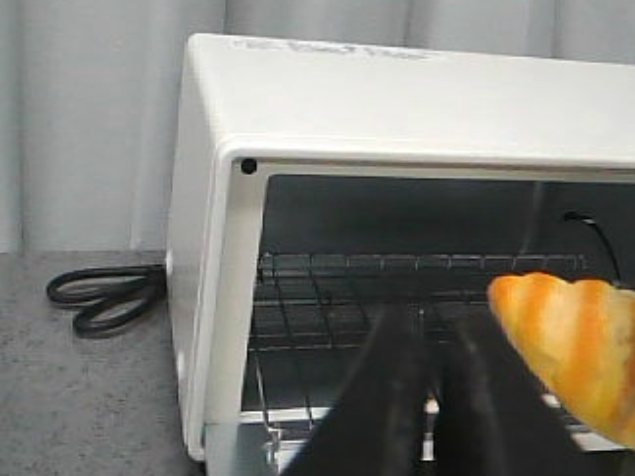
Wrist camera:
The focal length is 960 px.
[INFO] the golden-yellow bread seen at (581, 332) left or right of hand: Right.
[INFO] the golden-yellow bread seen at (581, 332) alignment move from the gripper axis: 6.5 cm right; 16.8 cm down.
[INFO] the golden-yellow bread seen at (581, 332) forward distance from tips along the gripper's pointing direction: 26.2 cm.
